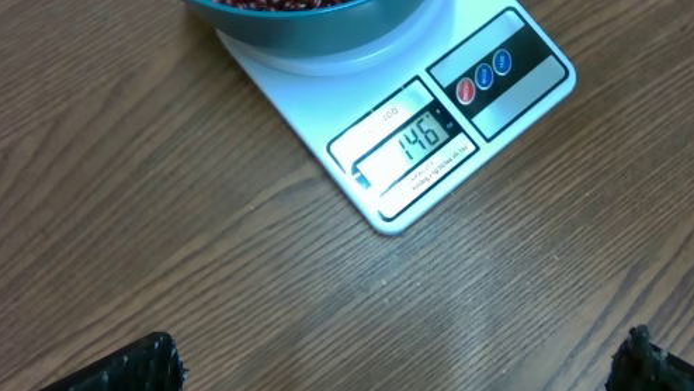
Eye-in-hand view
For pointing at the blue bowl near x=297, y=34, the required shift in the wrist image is up.
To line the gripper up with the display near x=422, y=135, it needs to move 1 cm right.
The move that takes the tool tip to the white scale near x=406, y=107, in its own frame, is 0 cm right, 0 cm up and 18 cm forward.
